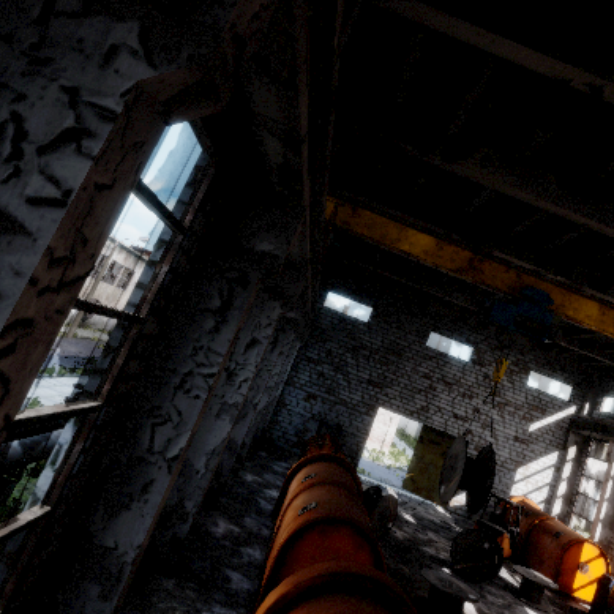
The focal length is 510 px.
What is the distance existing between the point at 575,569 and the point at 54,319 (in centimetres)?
2300

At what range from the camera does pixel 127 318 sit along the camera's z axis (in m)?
5.33

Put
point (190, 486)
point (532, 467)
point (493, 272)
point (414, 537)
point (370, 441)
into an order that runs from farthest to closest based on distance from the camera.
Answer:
point (370, 441) → point (532, 467) → point (414, 537) → point (493, 272) → point (190, 486)

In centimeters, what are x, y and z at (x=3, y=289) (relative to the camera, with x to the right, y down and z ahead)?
(-105, -7, 195)

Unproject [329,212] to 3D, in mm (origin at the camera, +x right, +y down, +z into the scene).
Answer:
(536, -2073, 10819)

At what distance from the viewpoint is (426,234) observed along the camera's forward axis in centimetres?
1257

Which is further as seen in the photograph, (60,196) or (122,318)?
(122,318)

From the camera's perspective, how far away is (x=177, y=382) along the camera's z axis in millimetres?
6482

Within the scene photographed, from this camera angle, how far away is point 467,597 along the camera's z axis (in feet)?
42.0

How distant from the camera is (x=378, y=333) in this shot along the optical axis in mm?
29054

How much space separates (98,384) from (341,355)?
934 inches

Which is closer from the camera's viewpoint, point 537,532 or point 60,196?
point 60,196

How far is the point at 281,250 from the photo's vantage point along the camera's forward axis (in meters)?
6.65

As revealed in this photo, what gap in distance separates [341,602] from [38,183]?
6222 millimetres

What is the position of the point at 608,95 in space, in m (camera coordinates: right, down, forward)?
(4.72, -3.31, 7.12)

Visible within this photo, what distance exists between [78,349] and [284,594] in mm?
38024

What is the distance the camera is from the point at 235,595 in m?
10.7

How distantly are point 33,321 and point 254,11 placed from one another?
1.63 meters

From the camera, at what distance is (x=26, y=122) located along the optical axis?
2025 millimetres

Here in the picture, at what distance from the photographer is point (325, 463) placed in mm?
15531

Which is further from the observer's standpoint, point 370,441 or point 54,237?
point 370,441

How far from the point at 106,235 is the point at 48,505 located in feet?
14.1

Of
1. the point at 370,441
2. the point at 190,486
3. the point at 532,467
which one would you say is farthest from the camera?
the point at 370,441
